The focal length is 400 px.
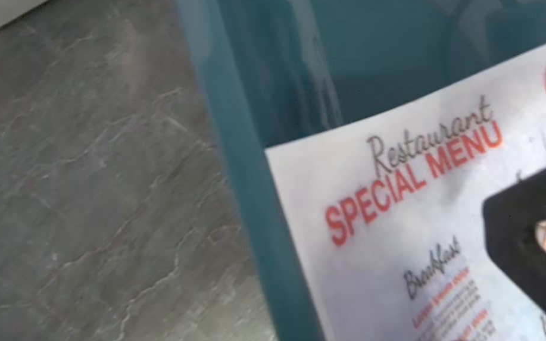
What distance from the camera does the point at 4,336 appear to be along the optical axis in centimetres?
16.7

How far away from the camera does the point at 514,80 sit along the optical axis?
4.81 inches

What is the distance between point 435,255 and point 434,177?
0.02 m

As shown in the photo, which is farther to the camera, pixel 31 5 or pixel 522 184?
pixel 31 5

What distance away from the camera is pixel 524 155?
0.384ft

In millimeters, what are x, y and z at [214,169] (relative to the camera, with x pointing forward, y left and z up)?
(155, 20, 1)

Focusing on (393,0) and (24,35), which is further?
(24,35)

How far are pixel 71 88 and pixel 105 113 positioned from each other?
0.050 ft

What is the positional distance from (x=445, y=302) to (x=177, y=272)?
0.10 m

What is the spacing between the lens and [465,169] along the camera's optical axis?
111 mm

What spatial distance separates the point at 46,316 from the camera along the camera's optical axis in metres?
0.16

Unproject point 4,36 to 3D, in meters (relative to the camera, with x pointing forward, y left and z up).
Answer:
(0.167, 0.096, 0.047)

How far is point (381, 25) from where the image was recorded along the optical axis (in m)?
0.14

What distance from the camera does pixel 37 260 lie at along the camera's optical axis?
0.16 metres

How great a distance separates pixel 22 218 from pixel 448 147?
150 millimetres

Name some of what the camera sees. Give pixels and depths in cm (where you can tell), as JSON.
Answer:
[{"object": "bench", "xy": [20, 161], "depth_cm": 16.5}, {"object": "SPECIAL MENU sheet", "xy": [370, 198], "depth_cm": 9.8}, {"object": "teal tray", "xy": [206, 38]}]

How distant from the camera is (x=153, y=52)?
15.9 cm

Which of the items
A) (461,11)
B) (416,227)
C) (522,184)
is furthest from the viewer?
(461,11)
